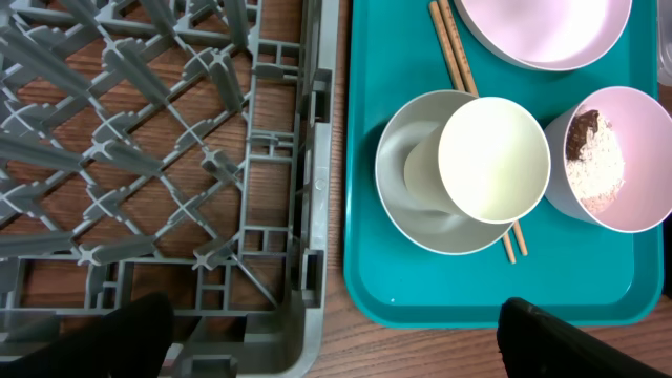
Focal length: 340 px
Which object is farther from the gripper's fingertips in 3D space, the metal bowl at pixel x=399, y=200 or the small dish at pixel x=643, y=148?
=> small dish
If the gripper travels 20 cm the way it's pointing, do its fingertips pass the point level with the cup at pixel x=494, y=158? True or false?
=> true
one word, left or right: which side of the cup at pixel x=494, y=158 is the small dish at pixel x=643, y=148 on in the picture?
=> right
